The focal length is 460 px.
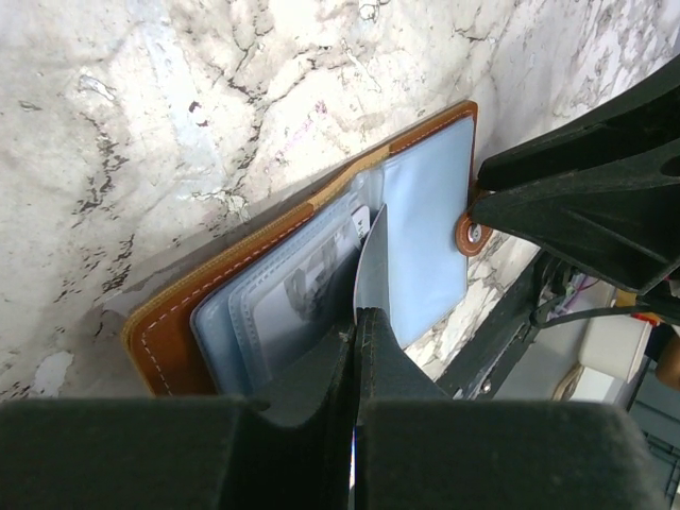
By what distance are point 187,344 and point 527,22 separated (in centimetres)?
20.0

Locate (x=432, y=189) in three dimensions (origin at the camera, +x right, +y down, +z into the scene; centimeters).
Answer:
(3.7, -2.6, 18.2)

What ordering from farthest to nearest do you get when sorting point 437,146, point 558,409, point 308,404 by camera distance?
point 437,146
point 308,404
point 558,409

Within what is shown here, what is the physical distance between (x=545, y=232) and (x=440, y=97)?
0.075m

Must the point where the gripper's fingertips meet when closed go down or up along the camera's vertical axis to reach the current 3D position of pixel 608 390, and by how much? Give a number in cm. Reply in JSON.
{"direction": "down", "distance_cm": 24.9}

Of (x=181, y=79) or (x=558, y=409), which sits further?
(x=181, y=79)

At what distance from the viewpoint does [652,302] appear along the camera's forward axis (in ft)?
1.183

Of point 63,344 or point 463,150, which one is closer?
point 63,344

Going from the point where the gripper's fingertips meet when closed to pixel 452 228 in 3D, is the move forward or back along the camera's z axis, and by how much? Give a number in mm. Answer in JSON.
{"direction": "forward", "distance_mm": 56}

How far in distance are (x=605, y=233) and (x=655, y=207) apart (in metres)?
0.021

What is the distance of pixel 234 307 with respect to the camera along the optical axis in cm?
11.2

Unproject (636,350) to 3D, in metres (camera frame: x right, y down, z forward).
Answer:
(0.461, 0.148, 0.669)

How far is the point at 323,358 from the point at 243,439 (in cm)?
6.3

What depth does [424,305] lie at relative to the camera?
20.9cm

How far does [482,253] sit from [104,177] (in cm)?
21.6

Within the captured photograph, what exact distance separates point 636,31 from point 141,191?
1.362ft

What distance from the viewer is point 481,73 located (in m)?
0.190

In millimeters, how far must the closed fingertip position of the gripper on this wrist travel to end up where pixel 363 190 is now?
41

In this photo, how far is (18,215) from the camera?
8.6 centimetres

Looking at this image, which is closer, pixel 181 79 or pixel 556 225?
pixel 181 79

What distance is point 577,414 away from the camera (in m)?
0.031

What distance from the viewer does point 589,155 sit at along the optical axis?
0.597 feet

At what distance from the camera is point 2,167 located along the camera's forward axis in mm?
82

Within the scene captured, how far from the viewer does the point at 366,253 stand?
0.502 feet

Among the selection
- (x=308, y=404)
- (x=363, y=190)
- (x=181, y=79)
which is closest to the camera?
(x=308, y=404)

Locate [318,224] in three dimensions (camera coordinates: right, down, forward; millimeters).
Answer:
(-6, -9, 132)

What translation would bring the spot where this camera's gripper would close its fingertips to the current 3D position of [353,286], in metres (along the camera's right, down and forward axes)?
(-0.002, -0.010, 0.003)
